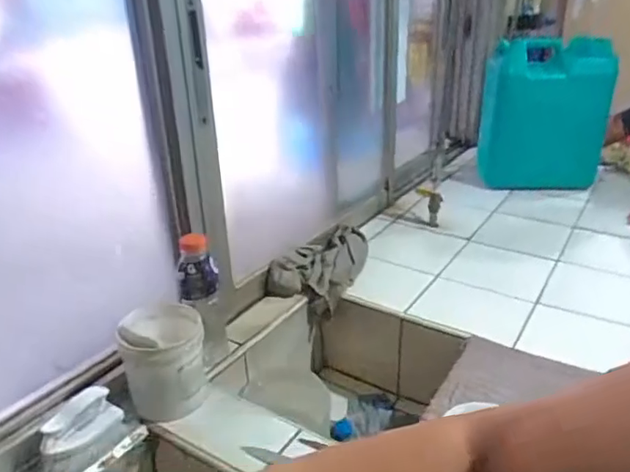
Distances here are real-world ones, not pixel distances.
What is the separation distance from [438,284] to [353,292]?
0.180 meters

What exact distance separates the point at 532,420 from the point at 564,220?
1092 millimetres

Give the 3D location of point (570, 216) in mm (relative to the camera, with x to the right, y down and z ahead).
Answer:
(640, -49, 1337)

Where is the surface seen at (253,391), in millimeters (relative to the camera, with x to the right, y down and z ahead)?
(-104, 264, 927)

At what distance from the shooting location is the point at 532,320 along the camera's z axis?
98.1 cm

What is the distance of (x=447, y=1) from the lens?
4.874 feet

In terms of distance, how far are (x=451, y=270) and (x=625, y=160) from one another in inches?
35.63

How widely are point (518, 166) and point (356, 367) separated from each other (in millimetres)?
756

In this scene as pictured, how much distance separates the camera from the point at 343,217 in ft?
4.358

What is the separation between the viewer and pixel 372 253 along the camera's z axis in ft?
3.934

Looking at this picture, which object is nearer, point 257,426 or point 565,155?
point 257,426

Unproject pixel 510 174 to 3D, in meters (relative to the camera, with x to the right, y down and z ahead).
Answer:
(0.537, -0.170, 1.465)

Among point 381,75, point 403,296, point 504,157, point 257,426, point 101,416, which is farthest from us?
point 381,75

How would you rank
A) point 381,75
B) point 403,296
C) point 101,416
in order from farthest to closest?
point 381,75 → point 403,296 → point 101,416

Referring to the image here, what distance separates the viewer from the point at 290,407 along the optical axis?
0.957 meters

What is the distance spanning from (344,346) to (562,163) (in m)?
0.844

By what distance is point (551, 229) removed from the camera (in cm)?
127.7

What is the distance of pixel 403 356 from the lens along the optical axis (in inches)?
40.67

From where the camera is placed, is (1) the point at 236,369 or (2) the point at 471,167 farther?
(2) the point at 471,167

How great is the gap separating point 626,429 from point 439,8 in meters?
1.372

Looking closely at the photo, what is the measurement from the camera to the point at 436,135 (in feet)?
5.819

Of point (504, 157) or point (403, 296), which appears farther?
point (504, 157)

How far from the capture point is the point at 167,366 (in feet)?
2.417
